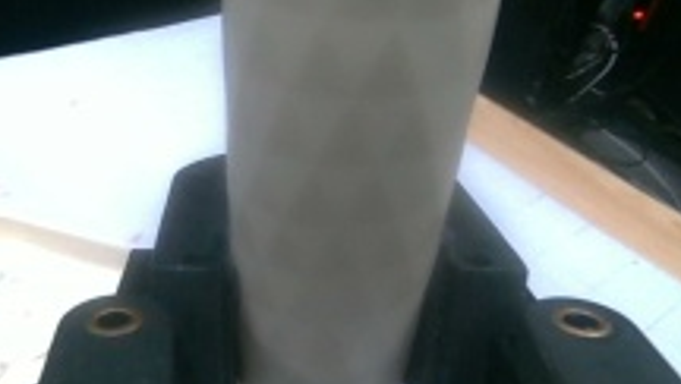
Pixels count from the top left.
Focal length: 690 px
Estimate the distance between the camera and the spot at (x=572, y=55). Give it in millimetres.
=> 1786 mm
Estimate the distance between the camera and the spot at (x=512, y=121). Give it in millimetres.
=> 527 mm
Estimate the distance between the camera and the spot at (x=238, y=58). Give it in millimetres.
=> 64 mm
Estimate the distance between the camera and the spot at (x=23, y=322). Give it in millimetres.
=> 261 mm
Estimate the distance between the camera and the spot at (x=33, y=96). Give it in millimetres.
=> 394 mm
Estimate the distance between the camera and the spot at (x=159, y=344). Give it in millimetres.
=> 67 mm
Checking: how far is the spot at (x=99, y=310) from my camera right now, in millimetres?
=> 72 mm
